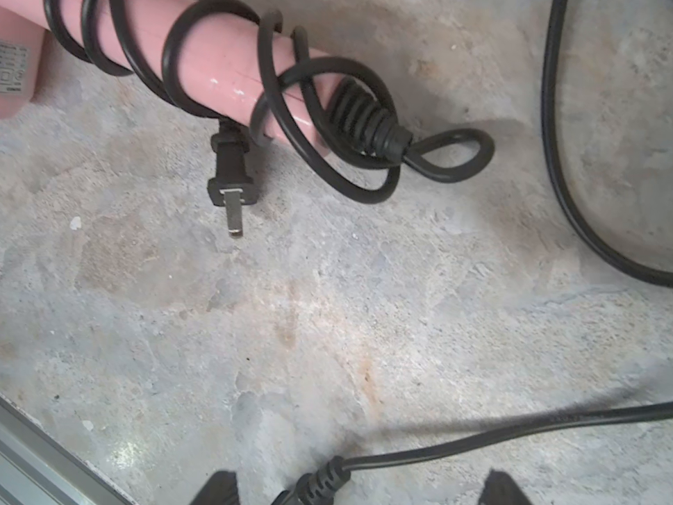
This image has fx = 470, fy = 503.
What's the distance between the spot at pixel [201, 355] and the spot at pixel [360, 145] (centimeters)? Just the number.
14.0
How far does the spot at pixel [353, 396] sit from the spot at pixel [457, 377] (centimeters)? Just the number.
4.8
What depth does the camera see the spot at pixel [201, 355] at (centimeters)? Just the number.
24.4
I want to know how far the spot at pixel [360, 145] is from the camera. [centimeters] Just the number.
16.1
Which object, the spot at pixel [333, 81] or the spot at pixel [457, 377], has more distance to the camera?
spot at pixel [457, 377]
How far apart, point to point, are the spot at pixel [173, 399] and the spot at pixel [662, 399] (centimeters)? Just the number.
22.3
